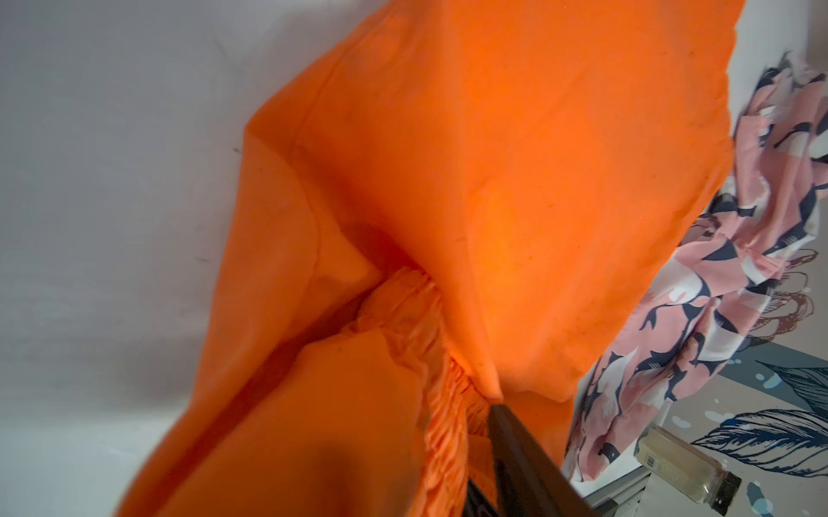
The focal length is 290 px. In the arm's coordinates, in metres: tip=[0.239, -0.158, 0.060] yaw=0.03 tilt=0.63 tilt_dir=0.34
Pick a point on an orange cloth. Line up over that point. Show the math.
Orange cloth: at (501, 144)
Spot straight below the gripper: (356, 352)
Offset right in the image ≈ 0.068 m
Offset up in the image ≈ 0.082 m
Image right, in the arm's axes = (cos(yaw), sin(yaw)) = (cos(0.03), sin(0.03)) = (1.000, 0.030)
Image up, in the arm's axes = (-sin(yaw), cos(yaw)) = (-0.030, 1.000)
Move = offset right · image right + offset up · image up = 0.068 · (1.000, 0.030) + 0.082 · (-0.030, 1.000) = (0.066, 0.084) m
Goal = tip + move = (0.239, -0.158) + (0.066, 0.084) = (0.305, -0.074) m
Distance to move = √(0.066² + 0.084²) = 0.107 m
Lined up before the move (within 0.02 m)? 0.107 ≥ 0.02, so no
